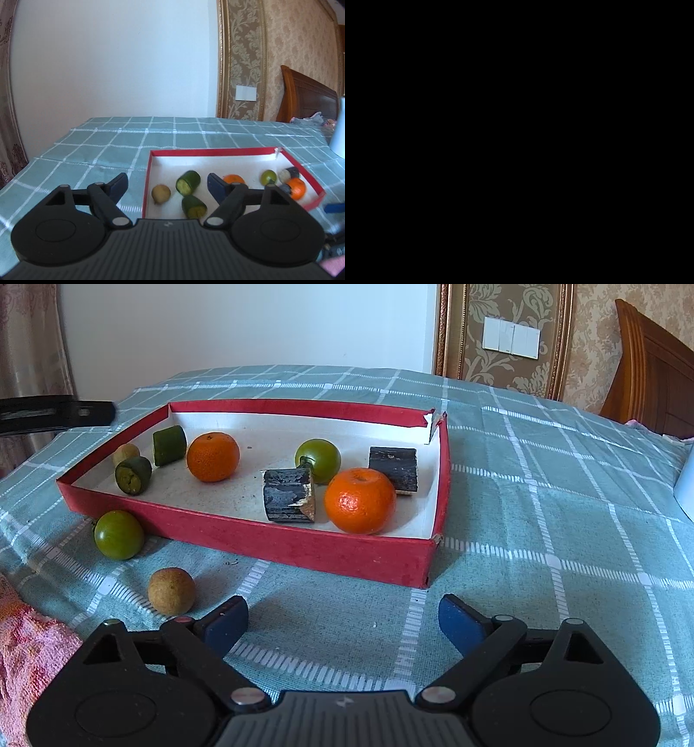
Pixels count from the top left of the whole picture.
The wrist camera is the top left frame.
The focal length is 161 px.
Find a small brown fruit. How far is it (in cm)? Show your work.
Pixel: (161, 193)
Edge pixels: (152, 198), (170, 189)
Size in pixels = √((170 - 152)² + (198 - 189)²) = 20 px
True size ≈ 2.8 cm
Depth = focal length · true size / size in pixels = 161 · 2.8 / 20 = 22.5 cm
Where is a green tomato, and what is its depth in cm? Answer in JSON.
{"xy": [268, 177], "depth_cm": 23.8}
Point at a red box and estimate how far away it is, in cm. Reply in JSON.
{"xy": [215, 152], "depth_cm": 32.3}
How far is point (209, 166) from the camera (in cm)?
31.5
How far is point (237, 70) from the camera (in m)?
0.80
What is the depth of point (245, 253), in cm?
3.9
